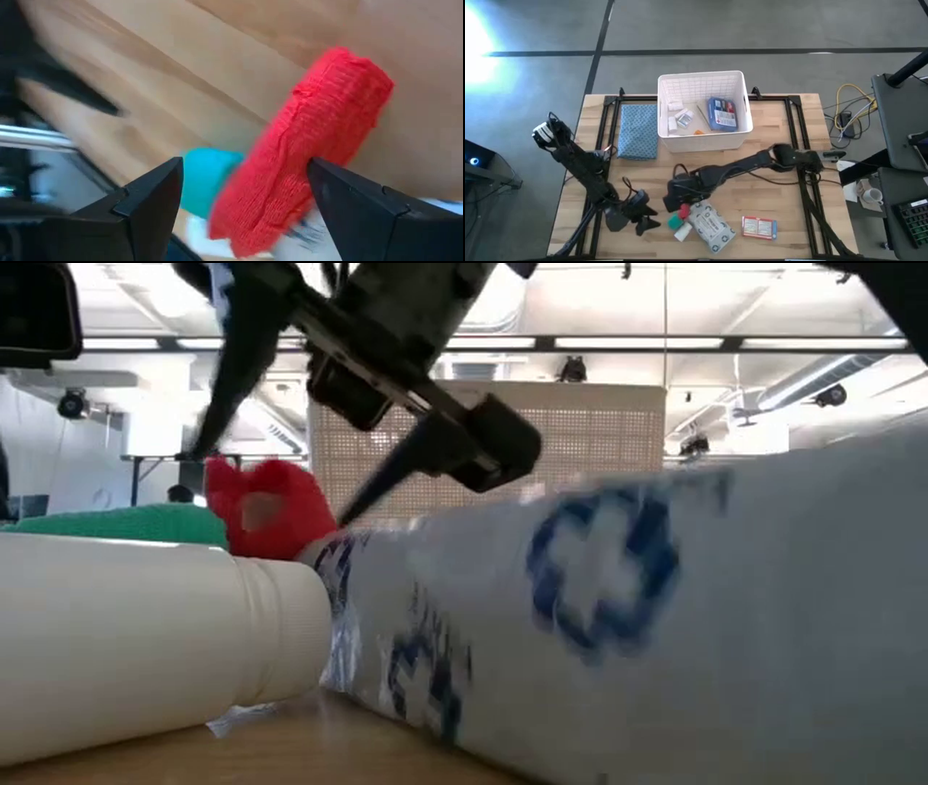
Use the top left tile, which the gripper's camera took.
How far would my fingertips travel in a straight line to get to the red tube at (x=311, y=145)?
1.2 in
